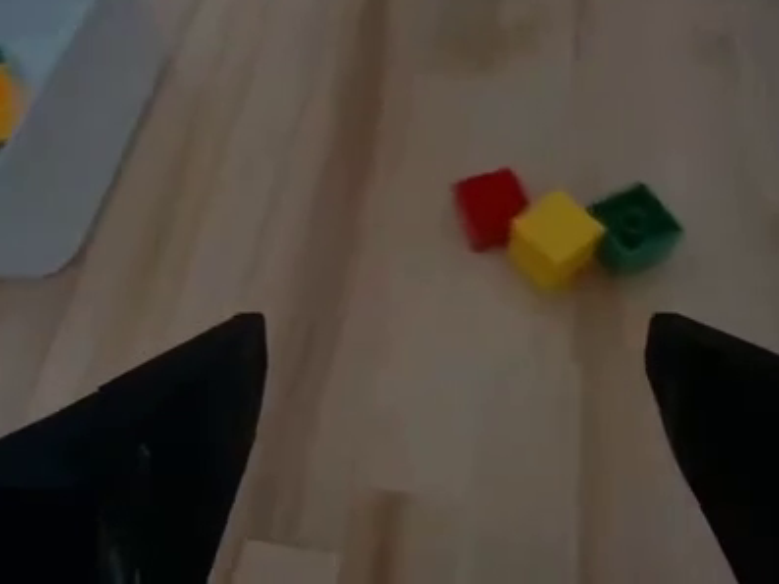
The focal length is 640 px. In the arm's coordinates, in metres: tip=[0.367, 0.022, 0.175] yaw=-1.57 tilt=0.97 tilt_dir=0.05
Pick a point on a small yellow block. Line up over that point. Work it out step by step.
Small yellow block: at (554, 238)
Going straight down, the gripper lands at: (471, 539)
Error right in the picture ≈ 0.043 m
Error up in the picture ≈ 0.118 m
Picture right, in the arm's axes = (cos(yaw), sin(yaw)) = (cos(-1.57), sin(-1.57)) = (0.001, -1.000)
Picture up, in the arm's axes = (-sin(yaw), cos(yaw)) = (1.000, 0.001)
Move = error right * picture right + error up * picture up = 0.043 * (0.001, -1.000) + 0.118 * (1.000, 0.001) = (0.118, -0.043) m
Target = tip + move = (0.367, 0.022) + (0.118, -0.043) = (0.485, -0.021) m
Length of the move = sqrt(0.118^2 + (-0.043)^2) = 0.126 m
Lined up before the move (within 0.02 m)? 0.126 >= 0.02, so no
